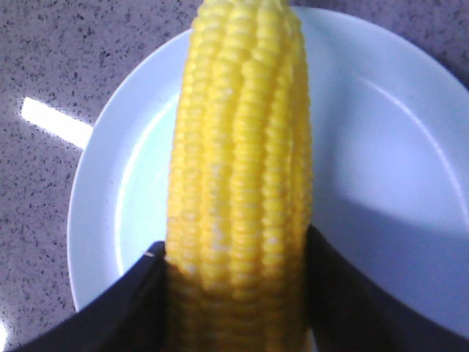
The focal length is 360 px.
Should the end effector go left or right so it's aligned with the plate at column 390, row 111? Right.
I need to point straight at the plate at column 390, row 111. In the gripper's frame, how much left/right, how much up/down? Right: 55 mm, up: 43 mm.
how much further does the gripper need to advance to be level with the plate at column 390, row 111 About 35 mm.
